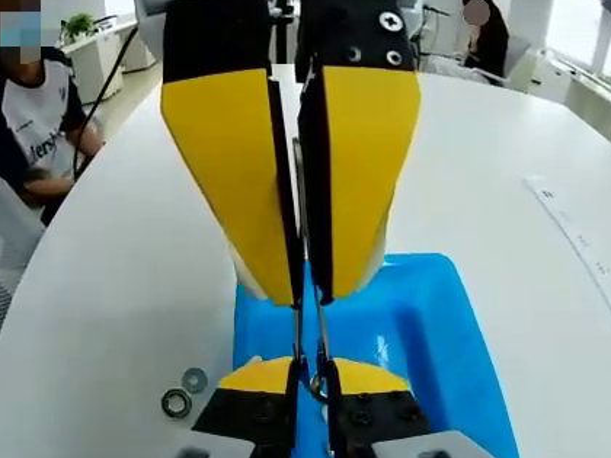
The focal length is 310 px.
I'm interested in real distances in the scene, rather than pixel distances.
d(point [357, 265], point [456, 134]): 42.8 cm
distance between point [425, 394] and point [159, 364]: 16.4 cm
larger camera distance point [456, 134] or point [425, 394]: Point [456, 134]
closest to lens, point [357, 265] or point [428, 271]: Point [357, 265]
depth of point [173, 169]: 31.7 cm
